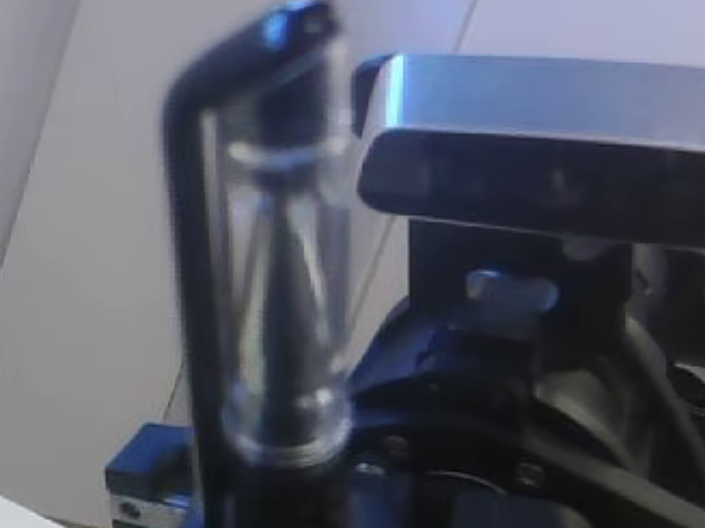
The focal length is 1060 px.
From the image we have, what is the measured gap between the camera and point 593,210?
21.0 centimetres

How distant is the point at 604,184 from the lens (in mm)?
207

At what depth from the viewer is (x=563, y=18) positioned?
170.1 cm

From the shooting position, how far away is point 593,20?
1686mm

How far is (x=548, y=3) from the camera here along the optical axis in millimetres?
1704

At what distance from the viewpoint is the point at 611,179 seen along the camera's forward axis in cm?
20.6

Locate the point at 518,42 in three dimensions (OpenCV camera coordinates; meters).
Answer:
(0.262, -0.353, 1.731)

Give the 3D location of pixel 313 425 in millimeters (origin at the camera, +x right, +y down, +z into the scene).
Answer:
(-3, 14, 92)

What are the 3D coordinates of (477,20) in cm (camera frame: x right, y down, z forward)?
(19.9, -39.1, 174.1)

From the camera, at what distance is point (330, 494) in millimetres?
95

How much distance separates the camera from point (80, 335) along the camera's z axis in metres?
2.147

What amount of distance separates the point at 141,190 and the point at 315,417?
2.051 metres

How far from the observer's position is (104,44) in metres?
2.042
